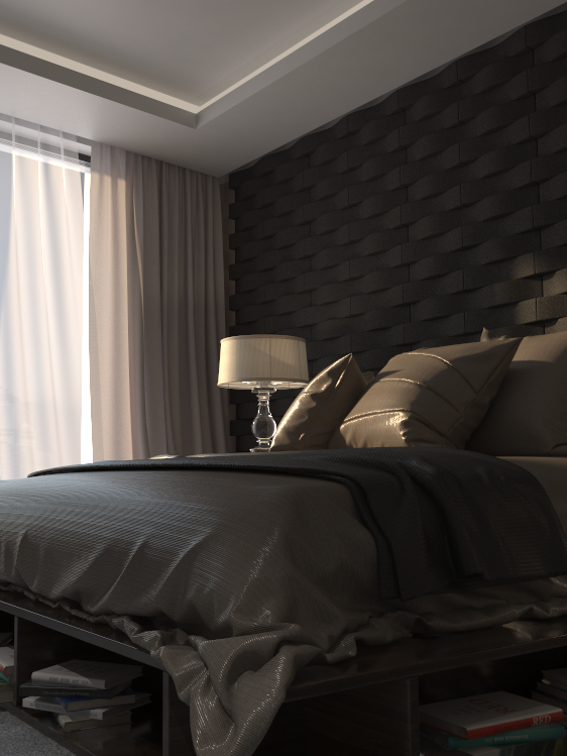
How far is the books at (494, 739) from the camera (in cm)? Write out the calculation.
Endpoints: (424, 735), (566, 733)
Actual span ≈ 28.7 cm
Span in pixels = √((566 − 424)² + (735 − 733)²) = 142 px
Focal length ≈ 890 px
Distance = focal length × actual span / span in pixels = 890 × 28.7 / 142 = 179.9 cm
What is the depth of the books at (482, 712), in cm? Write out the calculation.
Endpoints: (419, 707), (563, 716)
Actual span ≈ 28.9 cm
Span in pixels = √((563 − 419)² + (716 − 707)²) = 144 px
Distance = focal length × actual span / span in pixels = 890 × 28.9 / 144 = 178.6 cm
